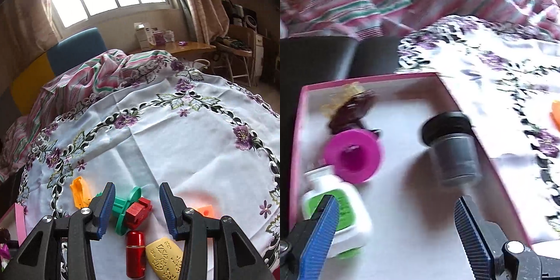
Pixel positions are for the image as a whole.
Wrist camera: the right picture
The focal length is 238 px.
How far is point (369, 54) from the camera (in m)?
0.42
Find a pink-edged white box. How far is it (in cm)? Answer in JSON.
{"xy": [398, 272], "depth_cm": 17.4}
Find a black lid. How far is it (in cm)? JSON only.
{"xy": [447, 125], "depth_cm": 22.5}
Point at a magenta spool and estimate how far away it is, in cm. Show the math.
Location: (355, 157)
Edge pixels: (333, 134), (376, 171)
Span in pixels = sqrt((376 - 333)^2 + (171 - 134)^2) = 57 px
Real span ≈ 5.5 cm
Distance from the camera = focal length * real span / span in pixels = 238 * 5.5 / 57 = 23.0 cm
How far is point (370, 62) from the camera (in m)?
0.40
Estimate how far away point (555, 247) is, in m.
0.19
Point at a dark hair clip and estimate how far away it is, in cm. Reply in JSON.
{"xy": [351, 110], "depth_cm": 23.2}
